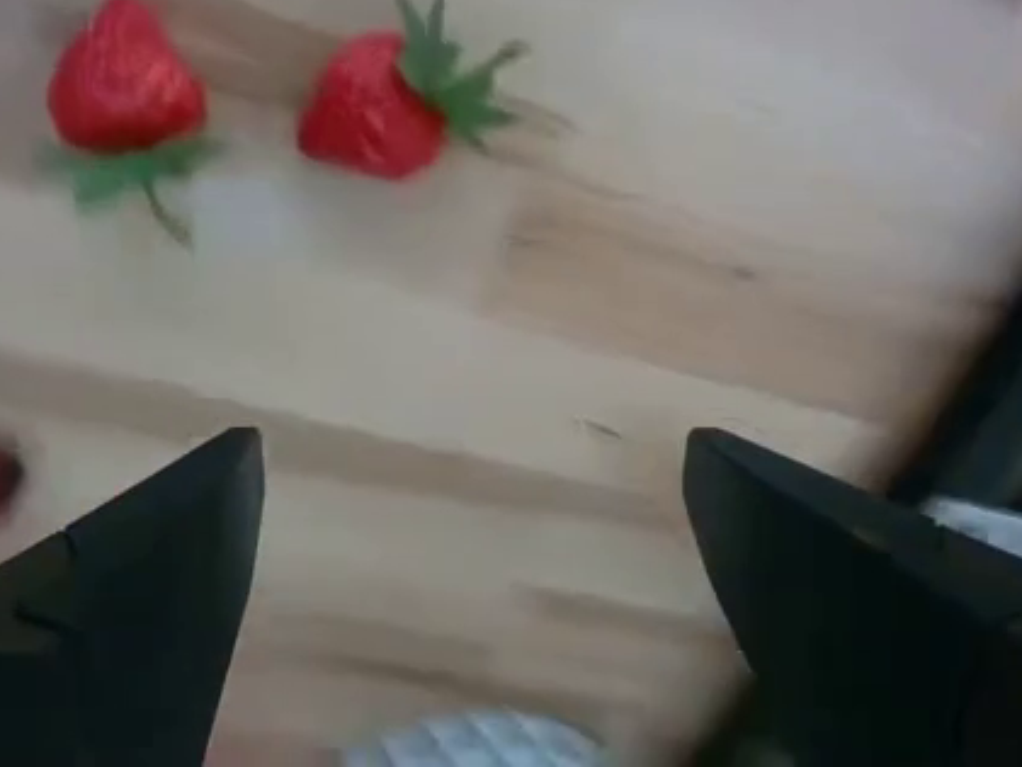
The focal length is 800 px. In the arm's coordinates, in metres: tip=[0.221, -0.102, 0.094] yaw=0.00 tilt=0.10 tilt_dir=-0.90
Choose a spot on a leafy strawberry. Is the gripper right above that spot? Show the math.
Leafy strawberry: at (394, 100)
Going straight down, the gripper lands at: (438, 227)
Error right in the image ≈ -0.011 m
Error up in the image ≈ 0.036 m
Image right, in the arm's axes = (cos(yaw), sin(yaw)) = (cos(0.00), sin(0.00)) = (1.000, 0.000)
Image up, in the arm's axes = (-sin(yaw), cos(yaw)) = (0.000, 1.000)
Move = error right × image right + error up × image up = -0.011 × (1.000, 0.000) + 0.036 × (0.000, 1.000) = (-0.011, 0.036) m
Target = tip + move = (0.221, -0.102) + (-0.011, 0.036) = (0.210, -0.066) m
Length of the move = √((-0.011)² + 0.036²) = 0.038 m
Lined up (within 0.02 m)? 0.038 ≥ 0.02, so no
